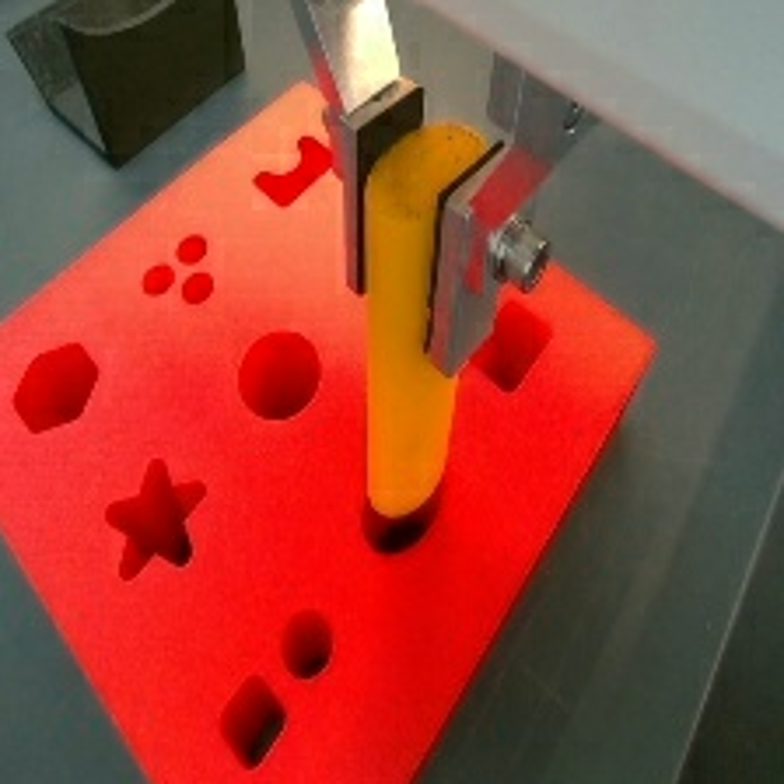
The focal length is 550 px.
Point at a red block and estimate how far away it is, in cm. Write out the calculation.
Pixel: (180, 484)
Opposite edges: (26, 305), (492, 641)
Span in the image = √((492 − 26)² + (641 − 305)²) = 575 px
Real span ≈ 23.4 cm
Depth = focal length × real span / span in the image = 550 × 23.4 / 575 = 22.4 cm
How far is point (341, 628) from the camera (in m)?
0.192
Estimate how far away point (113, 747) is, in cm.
22.1
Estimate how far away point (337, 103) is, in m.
0.128
